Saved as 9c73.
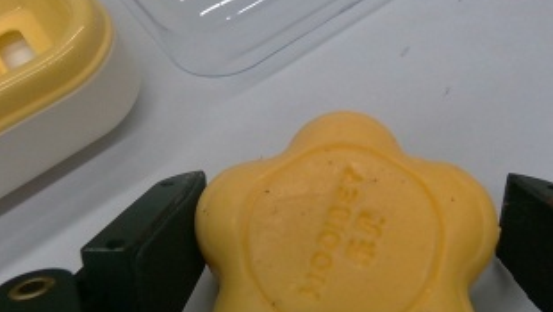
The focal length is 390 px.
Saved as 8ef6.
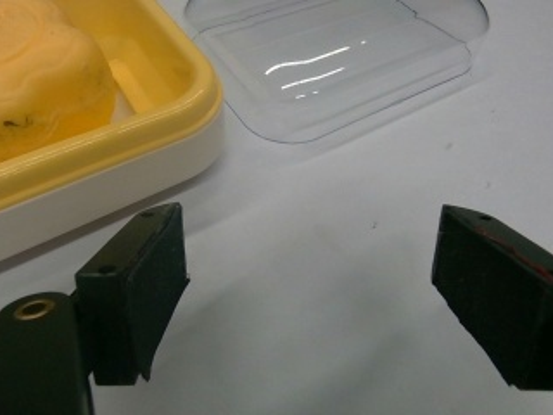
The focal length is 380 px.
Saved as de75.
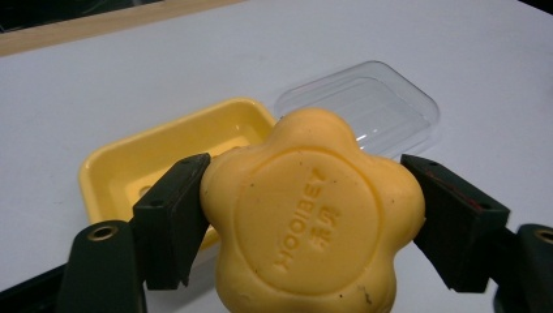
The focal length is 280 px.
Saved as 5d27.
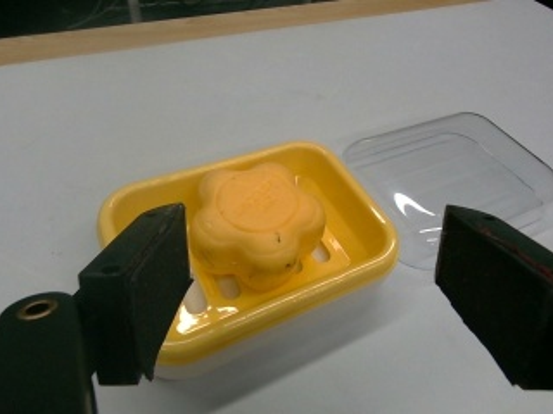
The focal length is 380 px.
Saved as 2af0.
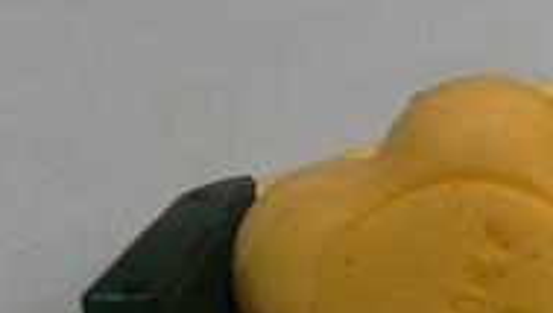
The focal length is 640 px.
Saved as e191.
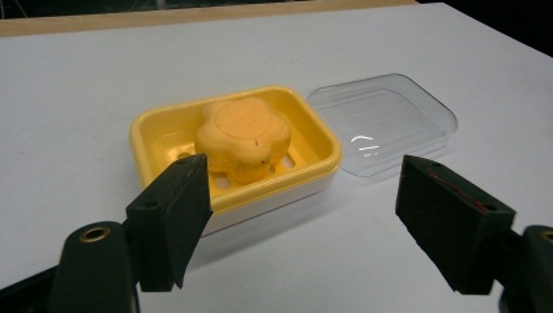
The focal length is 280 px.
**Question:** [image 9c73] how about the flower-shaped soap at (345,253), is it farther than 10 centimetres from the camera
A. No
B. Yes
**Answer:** A

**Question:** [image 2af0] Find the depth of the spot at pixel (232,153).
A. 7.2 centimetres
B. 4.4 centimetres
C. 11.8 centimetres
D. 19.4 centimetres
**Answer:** D

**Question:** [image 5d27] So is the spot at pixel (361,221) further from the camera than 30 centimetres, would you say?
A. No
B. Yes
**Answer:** A

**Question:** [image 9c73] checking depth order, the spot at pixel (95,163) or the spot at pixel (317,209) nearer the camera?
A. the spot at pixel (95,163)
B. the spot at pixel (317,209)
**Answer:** B

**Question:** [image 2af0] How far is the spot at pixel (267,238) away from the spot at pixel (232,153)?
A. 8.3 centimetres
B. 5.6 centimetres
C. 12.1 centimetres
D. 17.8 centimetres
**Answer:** C

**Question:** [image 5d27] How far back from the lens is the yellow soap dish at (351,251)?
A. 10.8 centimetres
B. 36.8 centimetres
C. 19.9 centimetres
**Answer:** C

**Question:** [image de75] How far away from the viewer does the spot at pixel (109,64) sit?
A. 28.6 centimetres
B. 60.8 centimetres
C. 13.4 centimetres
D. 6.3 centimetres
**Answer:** A

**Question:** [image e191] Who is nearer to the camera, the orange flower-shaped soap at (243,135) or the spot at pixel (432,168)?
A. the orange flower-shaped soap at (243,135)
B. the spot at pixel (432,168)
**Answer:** B

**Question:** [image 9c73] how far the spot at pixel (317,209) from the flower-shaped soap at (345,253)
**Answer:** 1.0 centimetres

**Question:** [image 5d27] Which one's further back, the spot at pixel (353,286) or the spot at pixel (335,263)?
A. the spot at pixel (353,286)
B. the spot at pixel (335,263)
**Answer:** B

